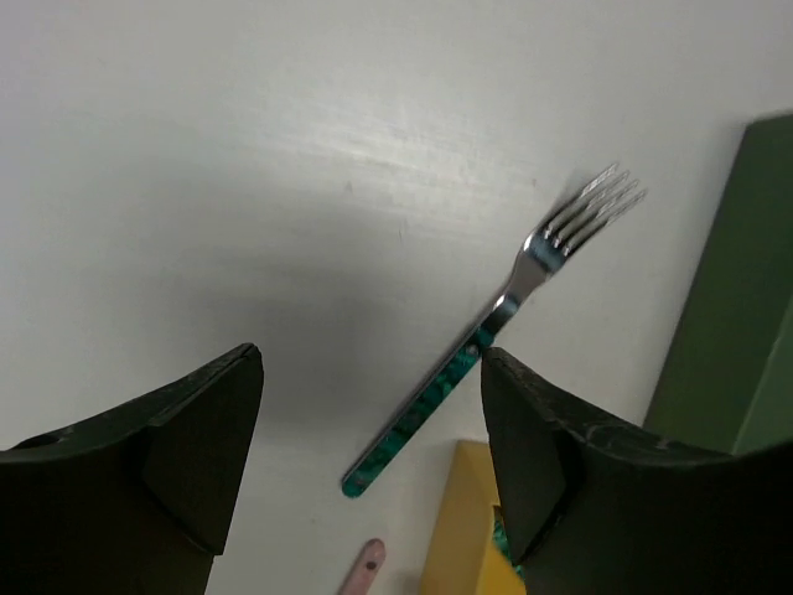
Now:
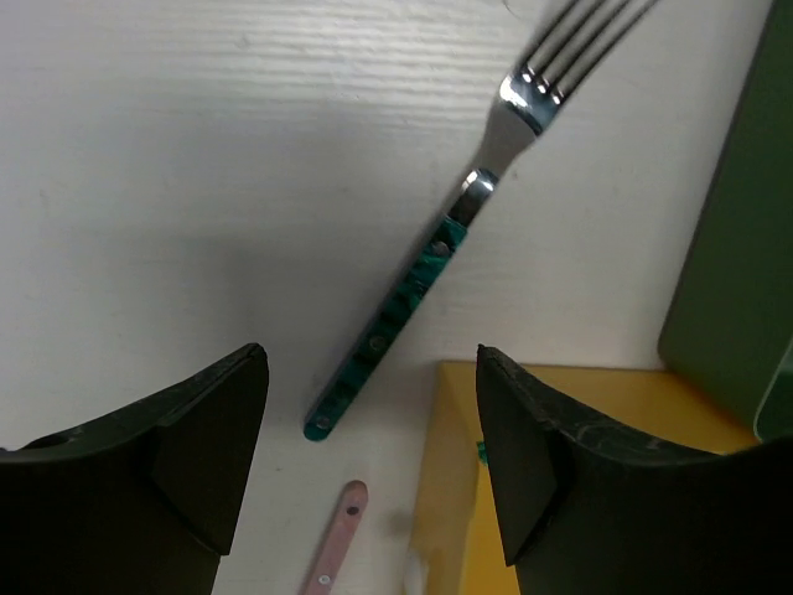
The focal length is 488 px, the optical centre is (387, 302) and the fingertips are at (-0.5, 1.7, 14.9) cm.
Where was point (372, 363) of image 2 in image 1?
[407, 435]
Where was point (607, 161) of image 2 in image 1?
[602, 299]
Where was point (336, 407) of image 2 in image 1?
[372, 469]
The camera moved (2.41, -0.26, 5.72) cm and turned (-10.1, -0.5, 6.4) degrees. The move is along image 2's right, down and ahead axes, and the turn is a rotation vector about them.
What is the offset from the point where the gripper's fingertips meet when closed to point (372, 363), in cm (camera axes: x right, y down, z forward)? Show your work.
Same point in image 1: (407, 435)
Lens distortion: small
With the camera's turn undone = (407, 435) rotated by (10.1, 0.5, -6.4) degrees = (420, 343)
Disparity in x = 420 - 372 = 48 px
Pixels from centre = 420 - 387 = 33 px
Depth = (focal length · move right - pixels from centre · move ahead) / disparity = (488 · 2.41 - 33 · 5.72) / 48 = (1176.08 - 188.76) / 48 = 987.32 / 48 = 20.6 cm
Right of the camera = (x - centre x) · depth / focal length = (372 - 387) · 20.6 / 488 = -0.6 cm
Down from the camera = (y - centre y) · depth / focal length = (363 - 302) · 20.6 / 488 = 2.6 cm
From the fingertips = (right, down, depth) - fingertips = (-0.6, 2.6, 20.6) - (-0.5, 1.7, 14.9) = (-0.1, 0.9, 5.7) cm
Would closing now pinch that exact spot? no
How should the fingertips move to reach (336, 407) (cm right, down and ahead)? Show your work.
Same point in image 1: (372, 469)
Lens distortion: small
With the camera's turn undone = (372, 469) rotated by (10.1, 0.5, -6.4) degrees = (390, 378)
Disparity in x = 390 - 336 = 54 px
Pixels from centre = 390 - 387 = 3 px
Depth = (focal length · move right - pixels from centre · move ahead) / disparity = (488 · 2.41 - 3 · 5.72) / 54 = (1176.08 - 17.16) / 54 = 1158.92 / 54 = 21.5 cm
Right of the camera = (x - centre x) · depth / focal length = (336 - 387) · 21.5 / 488 = -2.2 cm
Down from the camera = (y - centre y) · depth / focal length = (407 - 302) · 21.5 / 488 = 4.6 cm
From the fingertips = (right, down, depth) - fingertips = (-2.2, 4.6, 21.5) - (-0.5, 1.7, 14.9) = (-1.7, 2.9, 6.6) cm
Would closing now pinch that exact spot? no
